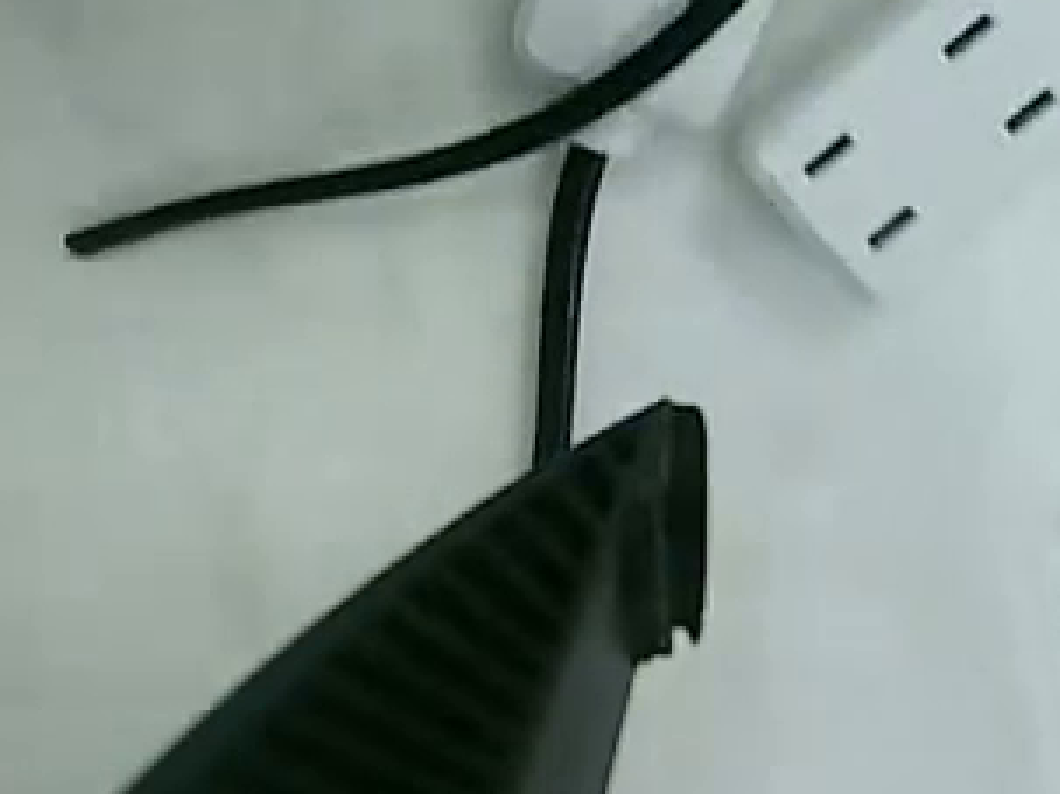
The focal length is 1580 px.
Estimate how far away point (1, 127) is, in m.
0.216
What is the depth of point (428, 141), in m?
0.214
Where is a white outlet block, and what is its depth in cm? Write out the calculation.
Pixel: (991, 71)
Edge pixels: (902, 2), (1052, 173)
Size in pixels = √((1052 − 902)² + (173 − 2)²) = 227 px
True size ≈ 3.0 cm
Distance = focal length × true size ÷ size in pixels = 1580 × 3.0 ÷ 227 = 20.9 cm
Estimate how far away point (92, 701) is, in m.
0.239
